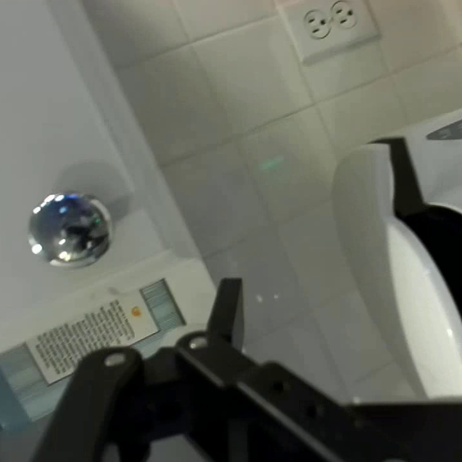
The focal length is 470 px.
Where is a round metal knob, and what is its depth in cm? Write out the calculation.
Position in the image: (69, 230)
Edge pixels: (69, 193), (69, 267)
Size in the image = 267 - 193 = 74 px
Physical size: about 2.9 cm
Distance = focal length * physical size / size in the image = 470 * 2.9 / 74 = 18.4 cm
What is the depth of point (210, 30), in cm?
53.1
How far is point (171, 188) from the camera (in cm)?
51.3
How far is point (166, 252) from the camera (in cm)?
21.3
